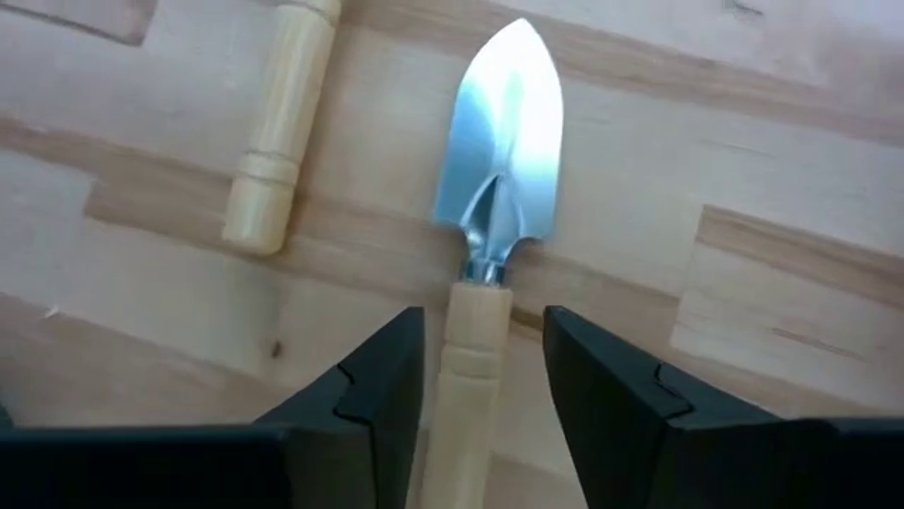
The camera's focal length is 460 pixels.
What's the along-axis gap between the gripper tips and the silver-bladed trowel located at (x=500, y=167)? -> 3.6 cm
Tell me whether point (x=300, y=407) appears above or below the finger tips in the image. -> below
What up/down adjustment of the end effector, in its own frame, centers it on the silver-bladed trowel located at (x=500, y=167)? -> up by 3.1 cm
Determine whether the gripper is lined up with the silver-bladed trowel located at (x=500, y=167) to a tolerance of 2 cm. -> no
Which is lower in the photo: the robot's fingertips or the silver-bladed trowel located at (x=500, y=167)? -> the robot's fingertips
